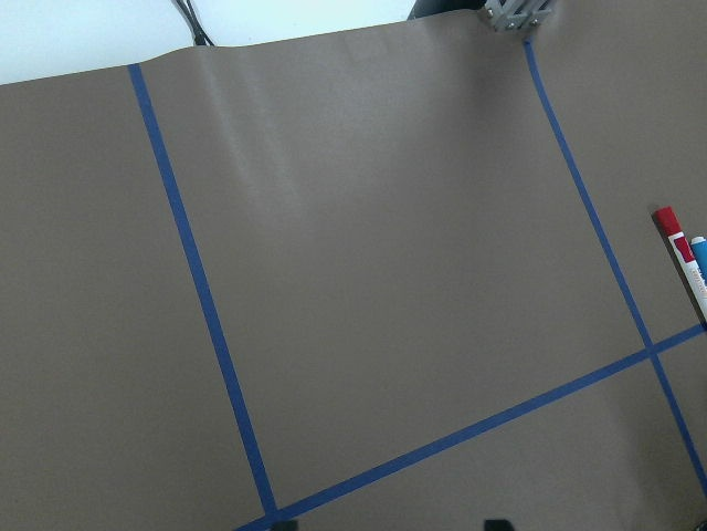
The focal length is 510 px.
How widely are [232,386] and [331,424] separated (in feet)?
0.288

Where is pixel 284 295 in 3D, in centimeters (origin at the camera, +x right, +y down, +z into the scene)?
(-5.9, 2.4, 44.0)

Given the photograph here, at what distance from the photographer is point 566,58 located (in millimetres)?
575

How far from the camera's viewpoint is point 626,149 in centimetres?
56.9

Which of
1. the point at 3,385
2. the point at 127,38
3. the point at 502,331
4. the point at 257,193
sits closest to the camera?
the point at 3,385

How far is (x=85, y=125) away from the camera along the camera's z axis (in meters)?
0.429

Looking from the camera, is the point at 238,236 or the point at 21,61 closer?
the point at 238,236

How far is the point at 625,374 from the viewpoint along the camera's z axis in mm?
508

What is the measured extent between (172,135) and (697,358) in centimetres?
56.5

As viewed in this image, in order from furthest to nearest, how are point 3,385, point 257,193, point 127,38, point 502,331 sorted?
point 127,38, point 502,331, point 257,193, point 3,385

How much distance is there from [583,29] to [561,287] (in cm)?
31.1

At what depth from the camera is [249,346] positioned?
1.392 feet

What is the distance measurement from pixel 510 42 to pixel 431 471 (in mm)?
450

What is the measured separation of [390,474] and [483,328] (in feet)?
0.511

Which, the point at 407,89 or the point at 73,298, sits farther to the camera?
the point at 407,89

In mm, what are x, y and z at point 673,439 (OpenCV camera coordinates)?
(317, 170, 506)

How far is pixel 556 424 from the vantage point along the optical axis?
0.478 m

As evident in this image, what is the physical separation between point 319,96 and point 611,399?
406 mm

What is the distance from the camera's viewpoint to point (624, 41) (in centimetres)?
60.3

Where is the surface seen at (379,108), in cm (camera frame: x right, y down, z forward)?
(2.5, -15.5, 50.2)

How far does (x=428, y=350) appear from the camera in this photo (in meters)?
0.462

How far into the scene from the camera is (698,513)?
1.624 feet

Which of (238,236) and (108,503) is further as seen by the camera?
(238,236)
